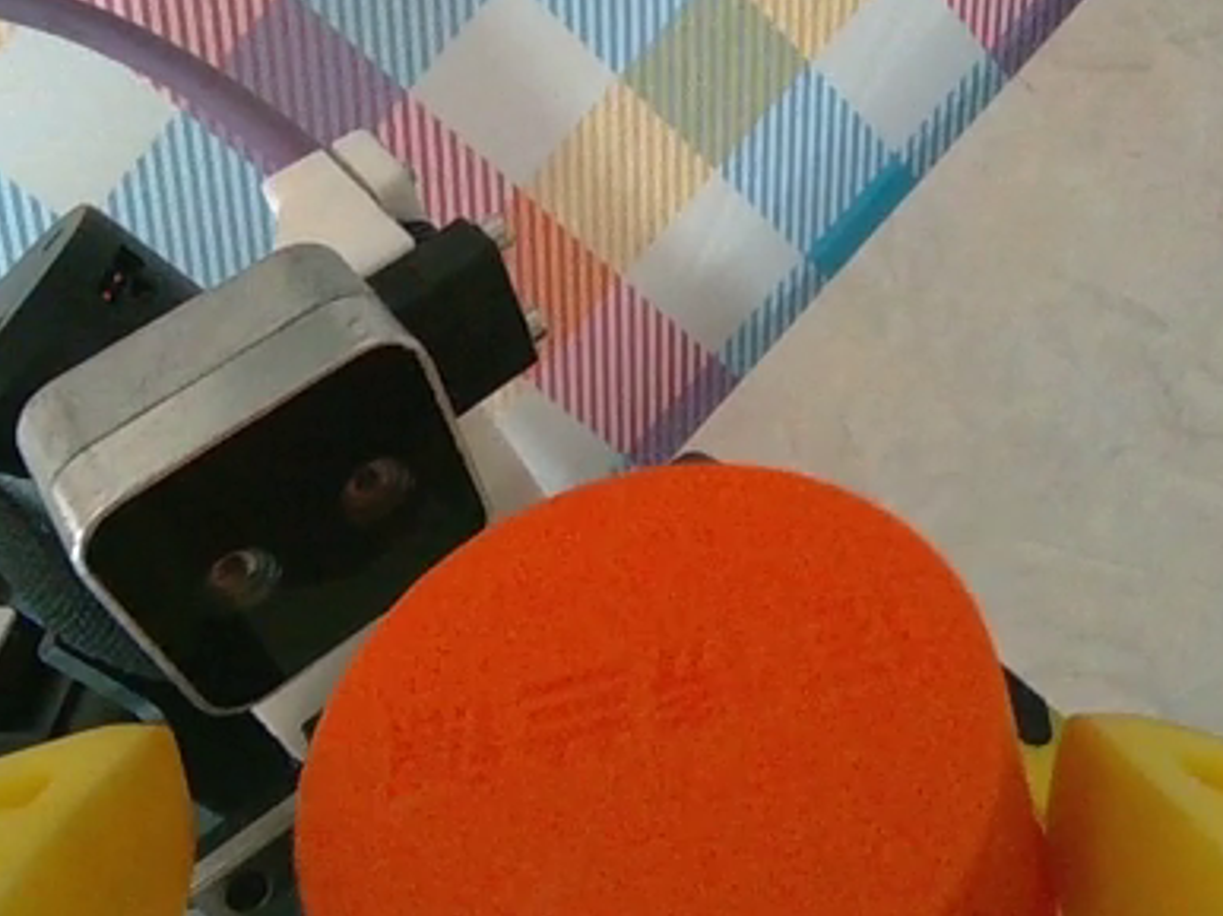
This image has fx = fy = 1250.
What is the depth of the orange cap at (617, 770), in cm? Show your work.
Real span ≈ 4.7 cm
Opposite edges: (305, 770), (1021, 770)
Apparent span = 1021 − 305 = 716 px
Depth = focal length × real span ÷ apparent span = 1250 × 4.7 ÷ 716 = 8.2 cm
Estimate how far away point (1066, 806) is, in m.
0.088
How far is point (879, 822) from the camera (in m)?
0.073
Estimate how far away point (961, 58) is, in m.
0.793
